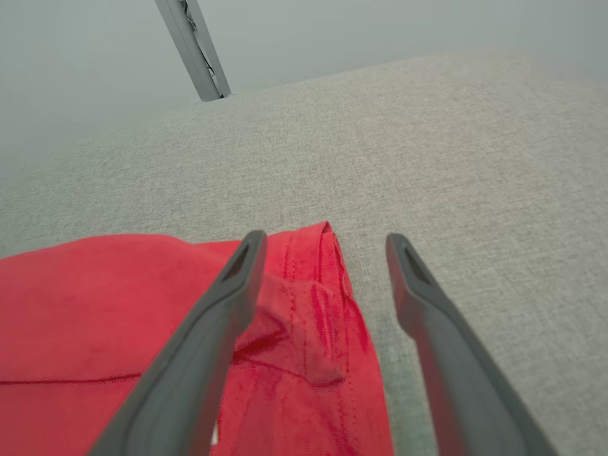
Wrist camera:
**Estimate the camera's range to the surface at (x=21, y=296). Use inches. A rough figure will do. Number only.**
6

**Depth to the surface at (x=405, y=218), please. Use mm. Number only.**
170

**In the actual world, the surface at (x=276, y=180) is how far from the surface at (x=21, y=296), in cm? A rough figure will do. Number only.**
15

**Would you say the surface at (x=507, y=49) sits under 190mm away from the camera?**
no

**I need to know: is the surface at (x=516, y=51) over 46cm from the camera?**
no

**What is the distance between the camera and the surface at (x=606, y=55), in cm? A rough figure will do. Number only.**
57

